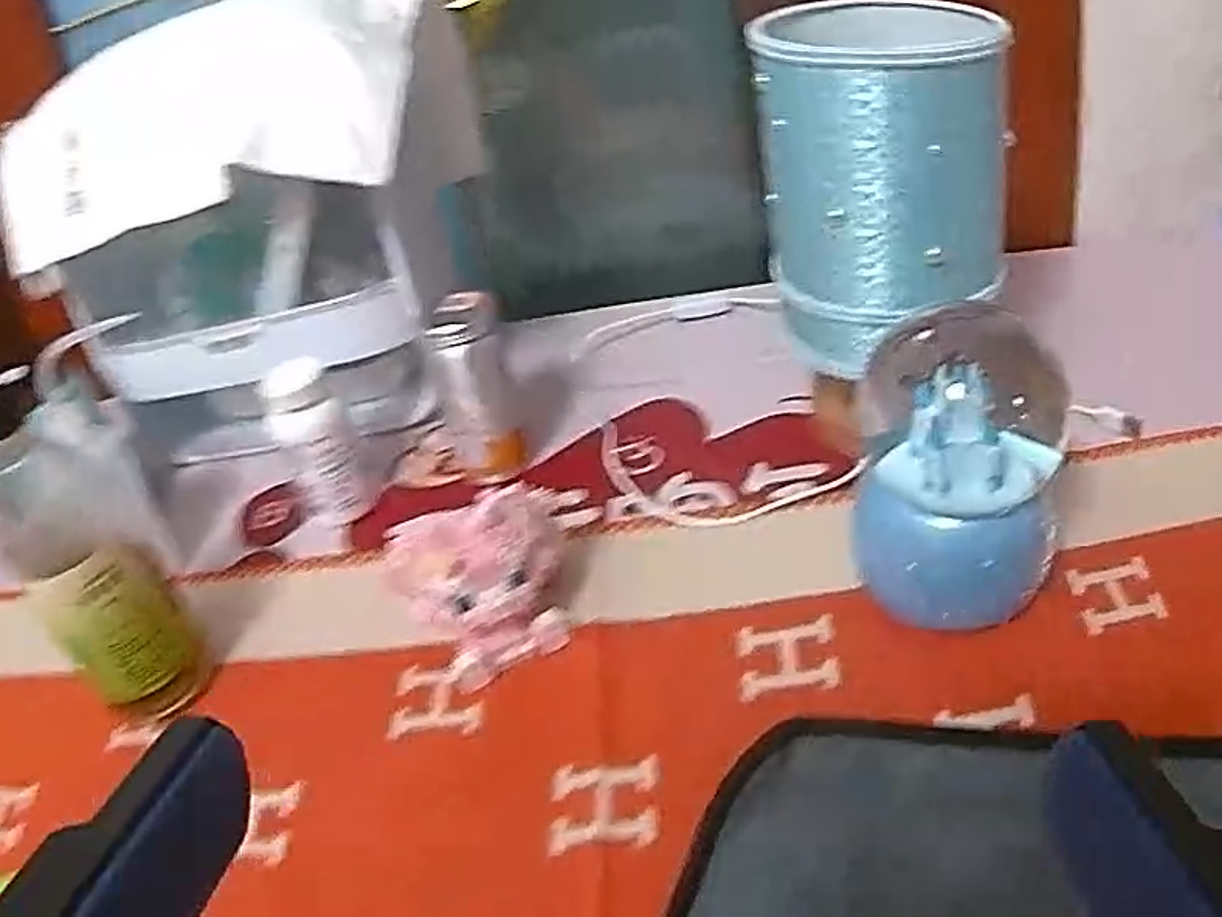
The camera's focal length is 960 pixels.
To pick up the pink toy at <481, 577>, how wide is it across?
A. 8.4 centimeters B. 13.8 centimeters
A

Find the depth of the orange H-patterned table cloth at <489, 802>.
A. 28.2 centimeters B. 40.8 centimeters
B

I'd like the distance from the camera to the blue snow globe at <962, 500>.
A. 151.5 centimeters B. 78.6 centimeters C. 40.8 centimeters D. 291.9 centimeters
C

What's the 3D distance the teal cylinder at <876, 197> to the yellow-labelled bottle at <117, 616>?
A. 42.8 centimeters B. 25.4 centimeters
A

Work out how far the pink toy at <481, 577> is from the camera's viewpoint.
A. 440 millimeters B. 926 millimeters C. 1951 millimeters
A

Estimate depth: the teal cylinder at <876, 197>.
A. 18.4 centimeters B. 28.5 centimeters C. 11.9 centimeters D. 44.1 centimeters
D

